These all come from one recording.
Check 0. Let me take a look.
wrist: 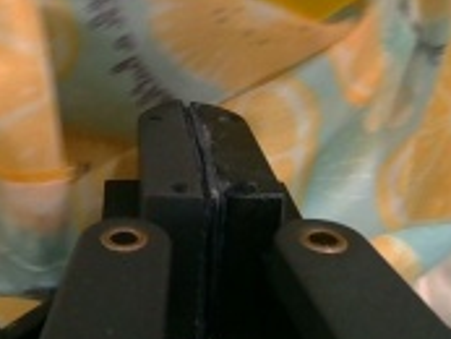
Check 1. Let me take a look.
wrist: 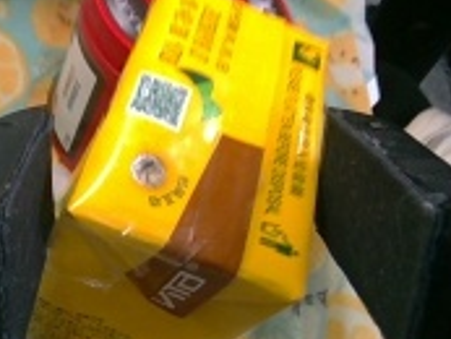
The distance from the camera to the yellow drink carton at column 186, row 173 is 0.096 m.
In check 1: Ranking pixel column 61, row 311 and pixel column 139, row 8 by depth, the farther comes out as pixel column 139, row 8.
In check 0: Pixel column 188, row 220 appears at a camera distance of 0.078 m.
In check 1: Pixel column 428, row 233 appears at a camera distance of 0.077 m.
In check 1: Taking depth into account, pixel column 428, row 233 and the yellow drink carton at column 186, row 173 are 0.038 m apart.
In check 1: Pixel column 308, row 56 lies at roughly 0.126 m from the camera.
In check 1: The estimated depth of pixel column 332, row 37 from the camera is 0.211 m.
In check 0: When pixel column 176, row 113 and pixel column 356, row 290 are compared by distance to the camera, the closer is pixel column 356, row 290.
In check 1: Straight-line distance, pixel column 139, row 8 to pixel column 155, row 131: 0.074 m.
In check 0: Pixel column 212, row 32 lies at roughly 0.102 m from the camera.
